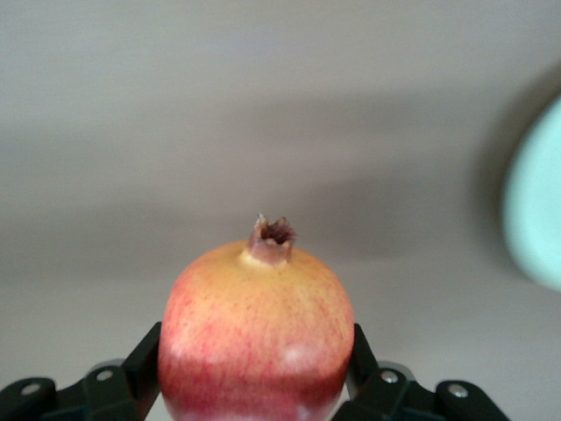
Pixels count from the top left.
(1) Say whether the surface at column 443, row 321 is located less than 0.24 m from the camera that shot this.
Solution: Nope
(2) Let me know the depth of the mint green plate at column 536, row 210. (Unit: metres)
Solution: 0.297 m
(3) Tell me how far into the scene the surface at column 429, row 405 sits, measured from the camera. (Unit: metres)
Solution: 0.101 m
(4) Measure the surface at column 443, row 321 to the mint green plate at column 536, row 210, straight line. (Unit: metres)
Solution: 0.139 m
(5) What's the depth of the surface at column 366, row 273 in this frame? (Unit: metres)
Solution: 0.325 m
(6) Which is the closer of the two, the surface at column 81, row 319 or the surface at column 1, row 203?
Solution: The surface at column 1, row 203
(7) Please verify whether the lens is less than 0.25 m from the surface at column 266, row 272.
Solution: Yep
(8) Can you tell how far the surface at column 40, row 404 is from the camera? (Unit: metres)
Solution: 0.098 m
